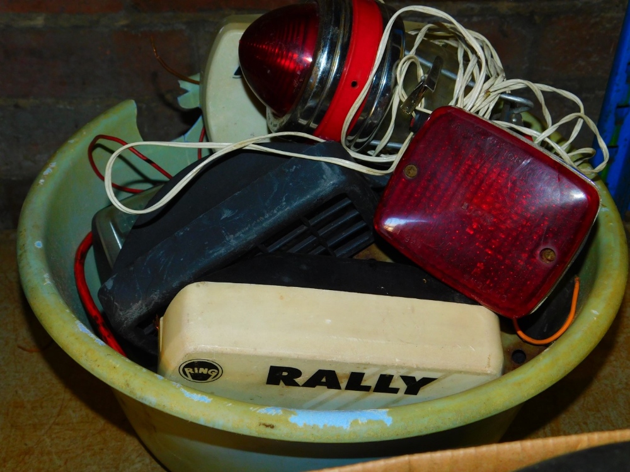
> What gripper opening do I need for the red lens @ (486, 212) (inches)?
The estimated width of the red lens @ (486, 212) is 4.6 in.
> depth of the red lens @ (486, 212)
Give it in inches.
The camera's distance to the red lens @ (486, 212) comes out to 22.7 in.
